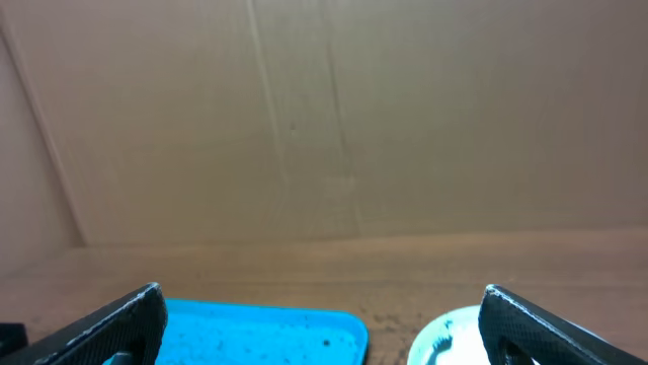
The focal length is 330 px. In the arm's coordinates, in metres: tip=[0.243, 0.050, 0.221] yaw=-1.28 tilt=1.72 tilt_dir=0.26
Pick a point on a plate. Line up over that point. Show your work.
Plate: at (446, 340)
Spot straight below the gripper: below the image
Offset right in the image ≈ 0.092 m
Offset up in the image ≈ 0.207 m
Image right, in the arm's axes = (cos(yaw), sin(yaw)) = (cos(-1.28), sin(-1.28)) = (0.287, -0.958)
Image up, in the arm's axes = (-sin(yaw), cos(yaw)) = (0.958, 0.287)
Move = offset right · image right + offset up · image up = 0.092 · (0.287, -0.958) + 0.207 · (0.958, 0.287) = (0.225, -0.029) m
New position = tip + move = (0.243, 0.050) + (0.225, -0.029) = (0.468, 0.021) m
Distance to move = √(0.225² + (-0.029)²) = 0.227 m
Lined up before moving (within 0.02 m)? 0.227 ≥ 0.02, so no
